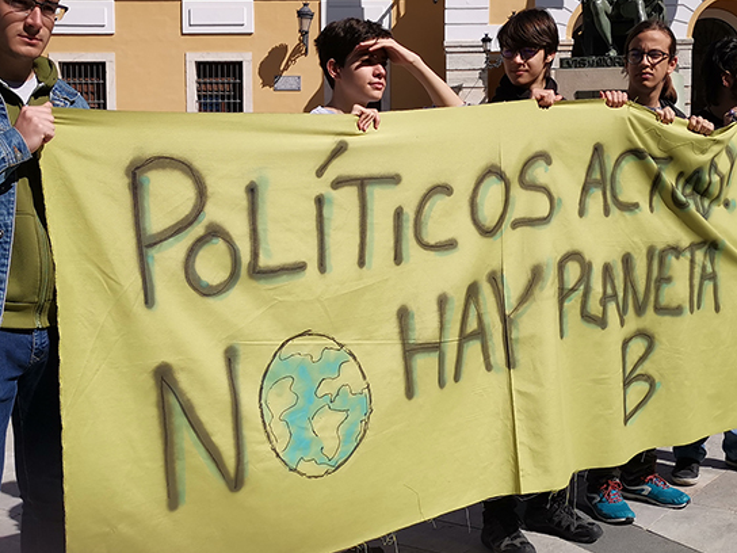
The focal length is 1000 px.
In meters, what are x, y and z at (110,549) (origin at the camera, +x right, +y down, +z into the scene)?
(-0.66, 0.70, 2.65)

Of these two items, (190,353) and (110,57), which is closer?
(190,353)

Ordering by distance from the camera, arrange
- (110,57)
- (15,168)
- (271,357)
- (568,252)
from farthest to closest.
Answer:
1. (110,57)
2. (568,252)
3. (271,357)
4. (15,168)

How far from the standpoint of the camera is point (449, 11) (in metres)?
22.9

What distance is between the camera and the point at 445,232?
326 centimetres

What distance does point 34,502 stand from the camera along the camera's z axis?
2.79 meters

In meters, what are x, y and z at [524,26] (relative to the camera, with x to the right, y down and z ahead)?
(0.57, -0.92, 3.62)

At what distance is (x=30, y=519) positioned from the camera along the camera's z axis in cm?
282

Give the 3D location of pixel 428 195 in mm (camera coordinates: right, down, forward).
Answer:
(196, -261, 3226)

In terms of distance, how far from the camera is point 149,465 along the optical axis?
2707mm

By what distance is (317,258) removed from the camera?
9.91ft

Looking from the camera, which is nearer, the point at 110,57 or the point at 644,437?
the point at 644,437

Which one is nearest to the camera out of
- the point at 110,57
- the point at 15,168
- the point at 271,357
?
the point at 15,168

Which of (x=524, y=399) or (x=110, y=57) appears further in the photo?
(x=110, y=57)

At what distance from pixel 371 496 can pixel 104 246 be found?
3.64ft

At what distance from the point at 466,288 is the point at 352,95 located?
736mm

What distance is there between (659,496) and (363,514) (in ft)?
5.13

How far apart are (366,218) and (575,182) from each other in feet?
2.92

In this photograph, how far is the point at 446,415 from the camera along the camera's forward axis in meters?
3.26

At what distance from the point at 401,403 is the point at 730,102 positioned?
213 centimetres

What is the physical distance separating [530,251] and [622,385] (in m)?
0.67

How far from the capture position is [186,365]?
9.08 ft

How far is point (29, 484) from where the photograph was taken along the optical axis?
9.07 ft
